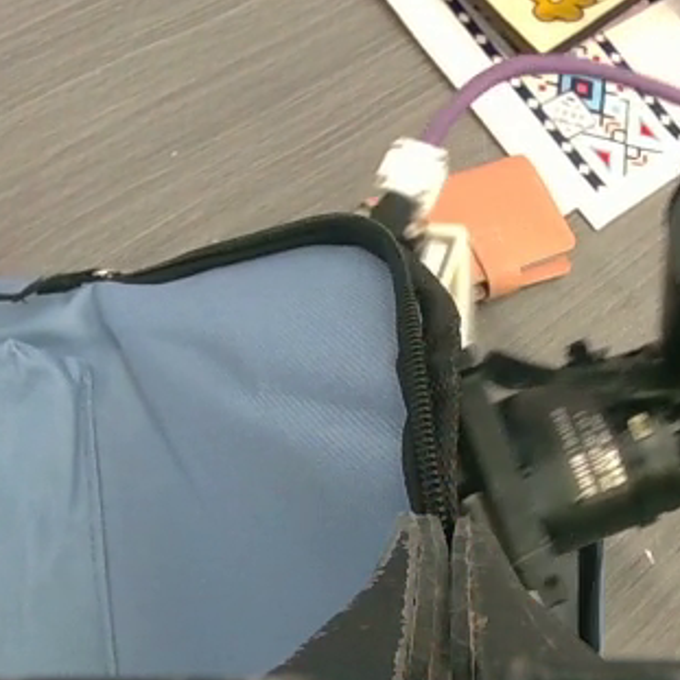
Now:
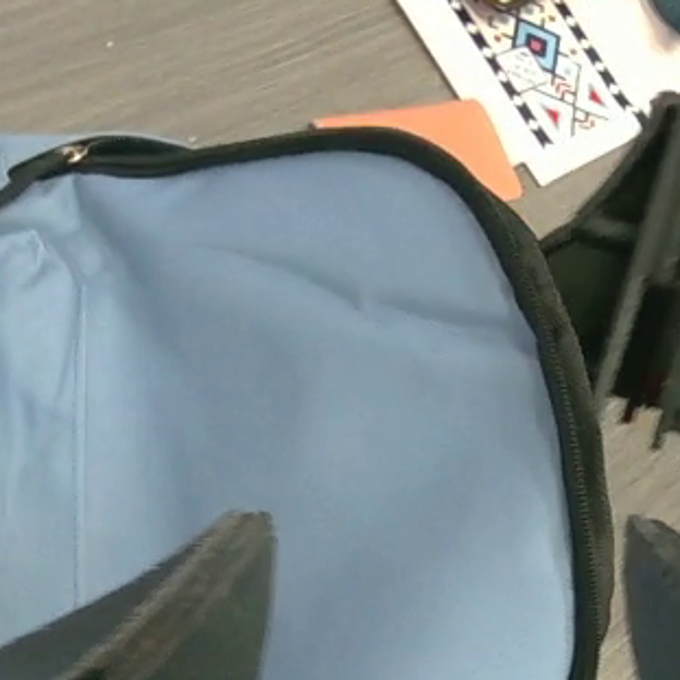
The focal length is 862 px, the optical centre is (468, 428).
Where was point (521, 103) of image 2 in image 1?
[570, 149]
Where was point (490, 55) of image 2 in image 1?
[536, 106]
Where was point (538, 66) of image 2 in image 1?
[586, 109]
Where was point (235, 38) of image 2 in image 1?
[287, 129]
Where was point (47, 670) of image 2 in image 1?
on the gripper
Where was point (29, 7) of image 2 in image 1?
[101, 131]
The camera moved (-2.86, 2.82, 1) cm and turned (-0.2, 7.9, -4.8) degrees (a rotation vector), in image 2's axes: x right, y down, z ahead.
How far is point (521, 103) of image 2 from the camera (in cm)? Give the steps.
Match in image 1: (570, 149)
Lens distortion: small
With the camera's turn undone = (570, 149) rotated by (0.2, -7.9, 4.8) degrees = (474, 153)
Parallax in y = 153 − 103 = 50 px
Pixels from centre = 153 − 428 = -275 px
Depth = (focal length × move down − pixels from centre × move ahead) ÷ parallax = (862 × 2.82 − (-275) × 1) ÷ 50 = (2430.84 − (-275)) ÷ 50 = 2705.84 ÷ 50 = 54.1 cm
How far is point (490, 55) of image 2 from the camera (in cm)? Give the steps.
Match in image 1: (536, 106)
Lens distortion: small
With the camera's turn undone = (536, 106) rotated by (0.2, -7.9, 4.8) degrees = (444, 106)
Parallax in y = 106 − 55 = 51 px
Pixels from centre = 106 − 428 = -322 px
Depth = (focal length × move down − pixels from centre × move ahead) ÷ parallax = (862 × 2.82 − (-322) × 1) ÷ 51 = (2430.84 − (-322)) ÷ 51 = 2752.84 ÷ 51 = 54.0 cm
